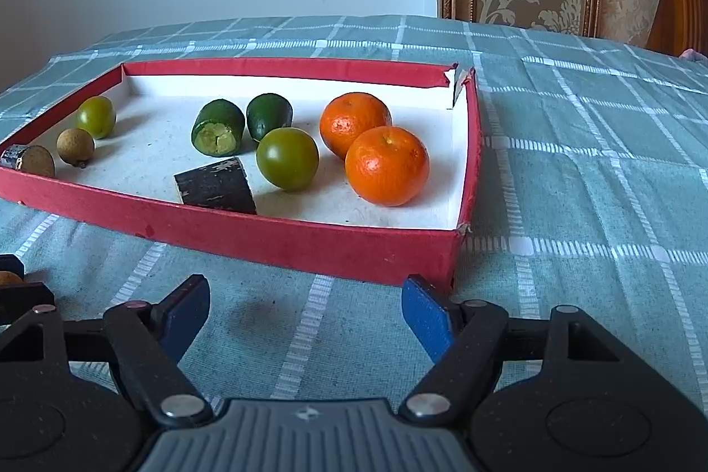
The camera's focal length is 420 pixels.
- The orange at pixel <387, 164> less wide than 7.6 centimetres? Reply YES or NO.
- YES.
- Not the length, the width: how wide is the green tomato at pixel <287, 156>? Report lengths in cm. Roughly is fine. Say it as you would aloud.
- Four centimetres.
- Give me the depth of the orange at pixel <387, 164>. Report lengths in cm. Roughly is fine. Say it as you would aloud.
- Twenty-one centimetres.
